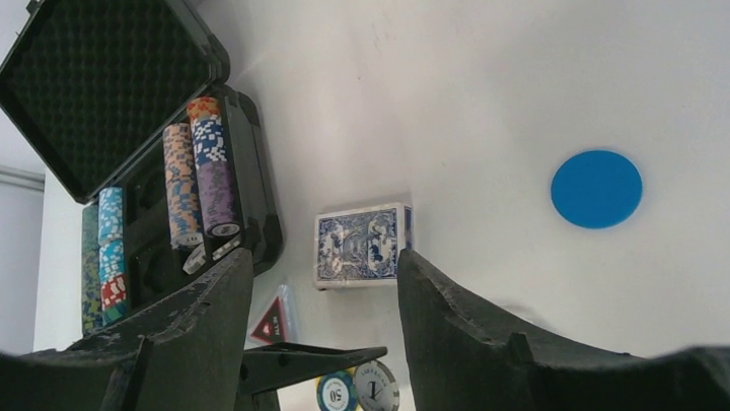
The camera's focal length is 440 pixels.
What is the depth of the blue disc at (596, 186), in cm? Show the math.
True size ≈ 5.0 cm
Endpoints: (596, 150), (596, 228)
Size in pixels = 228 - 150 = 78 px
Distance = focal length · true size / size in pixels = 440 · 5.0 / 78 = 28.2 cm
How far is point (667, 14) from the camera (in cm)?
27.0
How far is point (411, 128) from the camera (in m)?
0.373
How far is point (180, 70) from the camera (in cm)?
50.5
